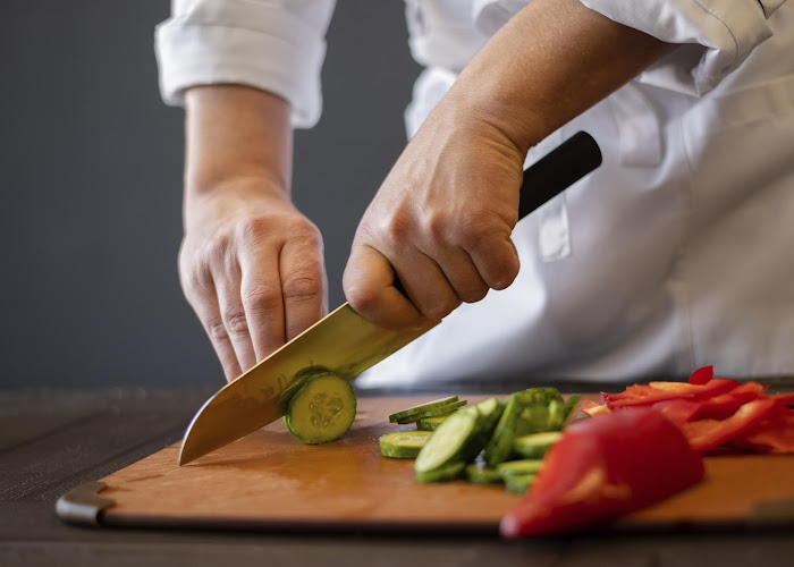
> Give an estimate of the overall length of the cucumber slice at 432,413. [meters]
about 0.040 m
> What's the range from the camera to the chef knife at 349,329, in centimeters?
about 77.5 cm
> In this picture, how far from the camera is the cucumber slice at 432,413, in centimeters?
about 76.9 cm
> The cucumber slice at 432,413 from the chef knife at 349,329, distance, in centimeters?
about 6.6 cm
